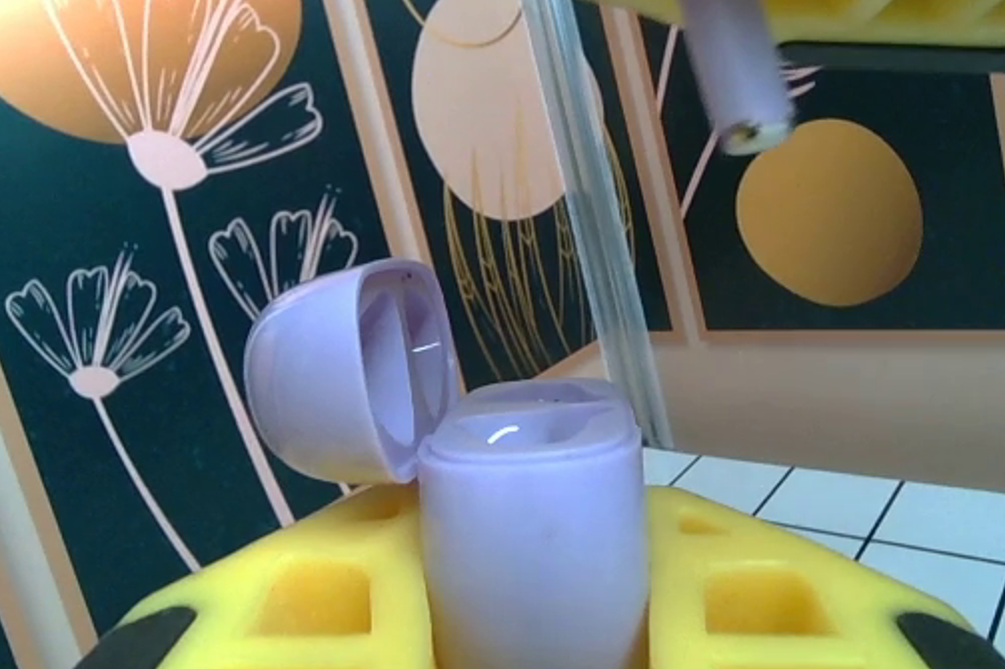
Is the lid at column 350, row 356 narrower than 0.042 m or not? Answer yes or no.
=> Yes
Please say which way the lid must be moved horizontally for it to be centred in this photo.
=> right
